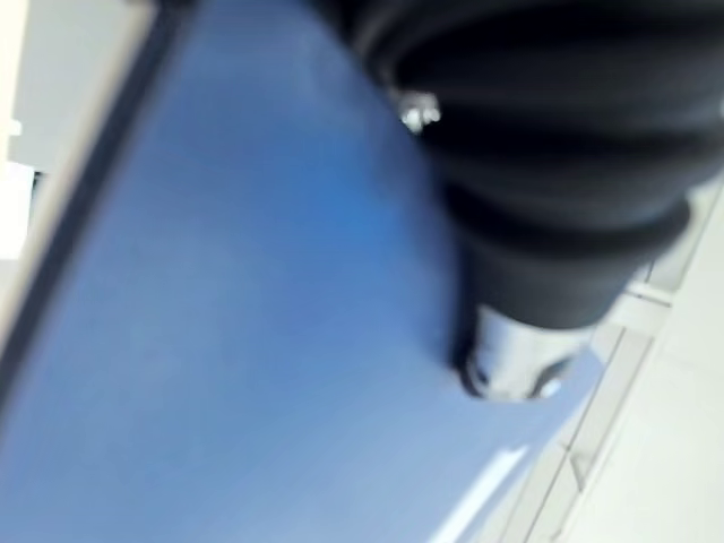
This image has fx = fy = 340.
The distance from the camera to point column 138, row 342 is 78 mm.
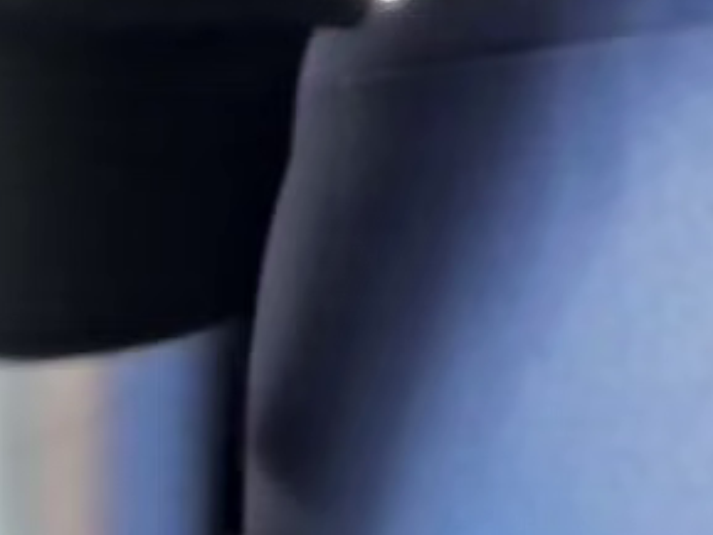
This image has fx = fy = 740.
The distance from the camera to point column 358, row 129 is 73 mm.
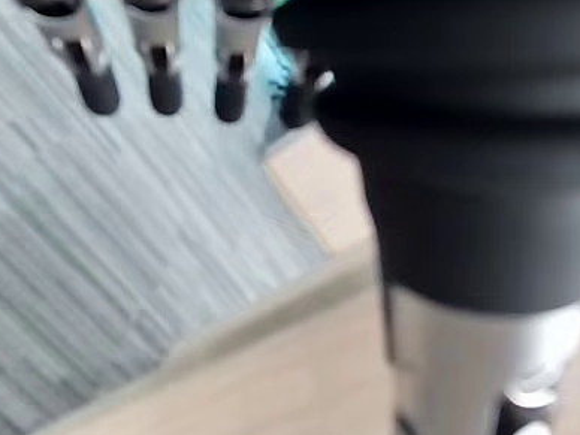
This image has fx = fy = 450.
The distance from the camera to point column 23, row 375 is 760 mm.
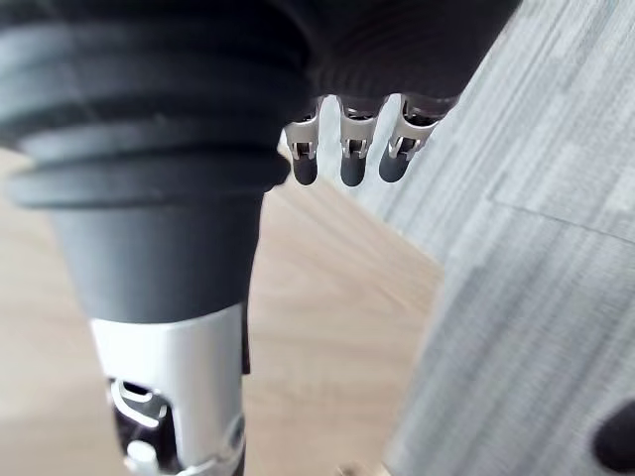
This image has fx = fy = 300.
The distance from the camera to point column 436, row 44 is 65 mm.
